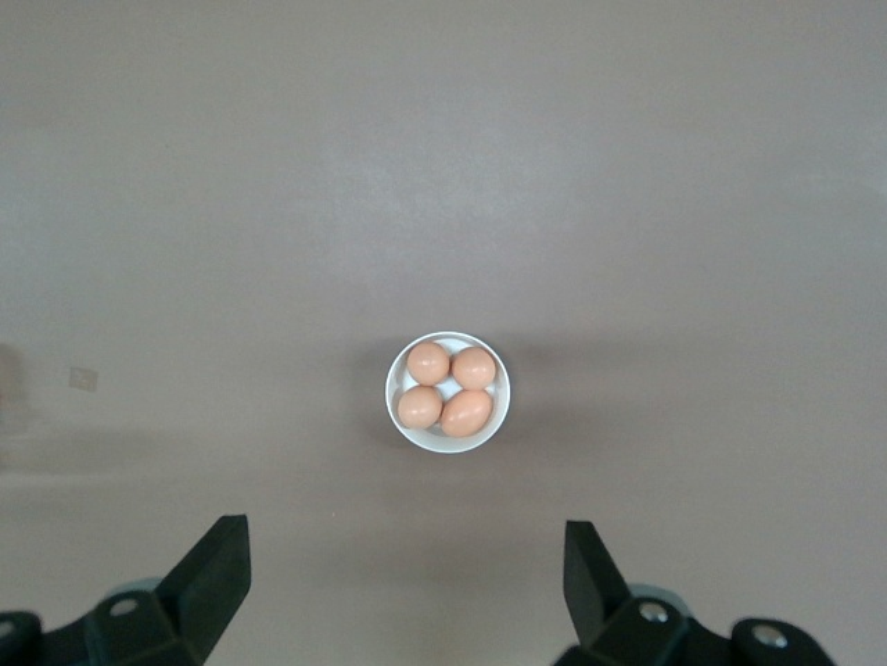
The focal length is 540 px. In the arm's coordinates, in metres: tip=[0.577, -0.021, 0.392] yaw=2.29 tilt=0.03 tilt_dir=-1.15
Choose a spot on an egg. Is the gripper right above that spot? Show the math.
Egg: at (469, 408)
Where the gripper would land: (442, 359)
Gap right in the picture ≈ 0.024 m
Gap up in the picture ≈ -0.047 m
Picture right, in the arm's axes = (cos(yaw), sin(yaw)) = (cos(2.29), sin(2.29)) = (-0.659, 0.752)
Picture up, in the arm's axes = (-sin(yaw), cos(yaw)) = (-0.752, -0.659)
Move = gap right × picture right + gap up × picture up = 0.024 × (-0.659, 0.752) + (-0.047) × (-0.752, -0.659) = (0.020, 0.049) m
Goal = tip + move = (0.577, -0.021) + (0.020, 0.049) = (0.597, 0.028) m
Distance to move = √(0.020² + 0.049²) = 0.053 m
Lined up (within 0.02 m)? 0.053 ≥ 0.02, so no
